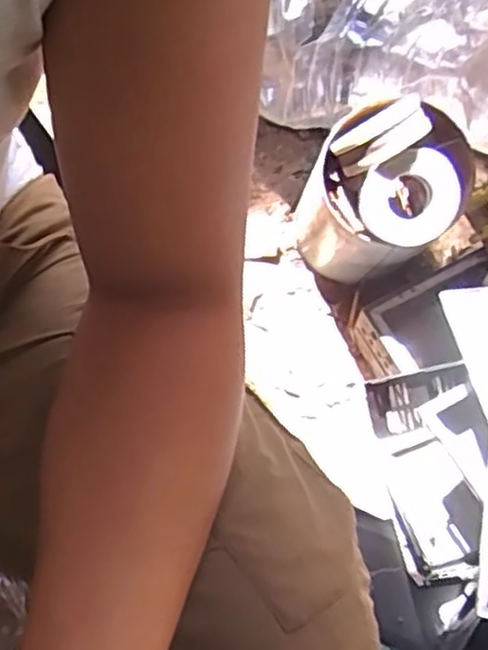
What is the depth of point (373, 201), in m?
0.743
